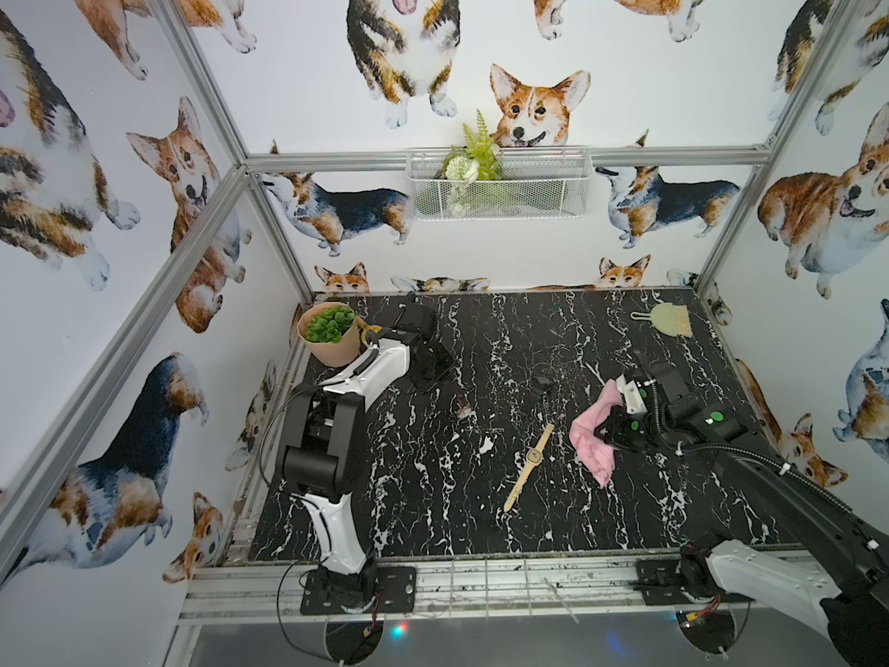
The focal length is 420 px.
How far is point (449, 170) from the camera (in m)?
0.87
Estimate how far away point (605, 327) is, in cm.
115.9
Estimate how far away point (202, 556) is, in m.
0.80
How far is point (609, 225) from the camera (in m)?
1.11
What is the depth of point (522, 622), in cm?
74.9
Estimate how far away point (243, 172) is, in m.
0.91
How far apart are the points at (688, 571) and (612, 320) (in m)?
0.65
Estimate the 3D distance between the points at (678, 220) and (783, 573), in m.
0.84
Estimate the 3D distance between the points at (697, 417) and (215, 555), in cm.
94.5
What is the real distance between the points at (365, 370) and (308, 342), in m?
0.47
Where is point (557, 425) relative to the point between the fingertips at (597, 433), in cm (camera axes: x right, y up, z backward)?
-5.2, -2.3, -16.3
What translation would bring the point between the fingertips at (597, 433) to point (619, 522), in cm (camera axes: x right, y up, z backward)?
5.2, -18.5, -2.9
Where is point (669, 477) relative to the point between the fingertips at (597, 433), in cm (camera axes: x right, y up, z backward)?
17.4, -11.5, -8.0
